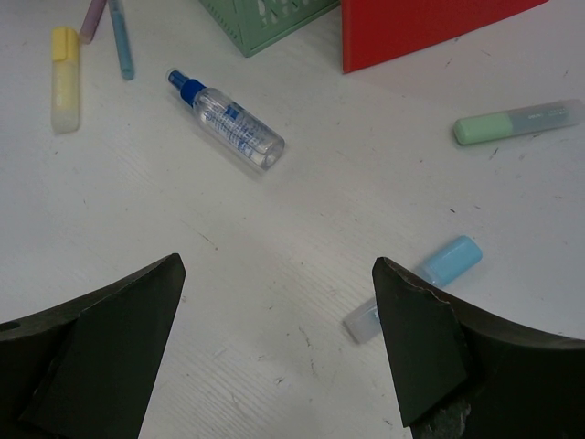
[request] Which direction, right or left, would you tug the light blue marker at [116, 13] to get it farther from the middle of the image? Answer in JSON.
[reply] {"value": "left"}
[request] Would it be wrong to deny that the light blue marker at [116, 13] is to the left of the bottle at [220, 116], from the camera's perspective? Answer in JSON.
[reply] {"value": "yes"}
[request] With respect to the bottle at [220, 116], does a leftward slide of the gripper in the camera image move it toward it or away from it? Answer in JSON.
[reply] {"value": "toward it"}
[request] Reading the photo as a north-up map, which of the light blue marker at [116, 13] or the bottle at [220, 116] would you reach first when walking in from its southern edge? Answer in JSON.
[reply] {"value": "the bottle"}
